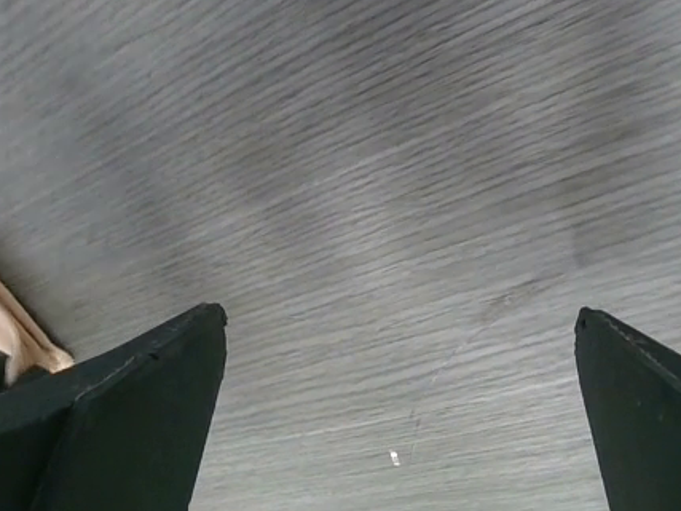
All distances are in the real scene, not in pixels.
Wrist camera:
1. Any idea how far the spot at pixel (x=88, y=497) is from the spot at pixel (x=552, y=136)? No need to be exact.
12 centimetres.
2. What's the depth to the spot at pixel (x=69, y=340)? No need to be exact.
24 centimetres.
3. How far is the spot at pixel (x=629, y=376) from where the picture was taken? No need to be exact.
11 centimetres.
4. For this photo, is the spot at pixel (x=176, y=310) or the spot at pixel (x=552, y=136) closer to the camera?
The spot at pixel (x=552, y=136).
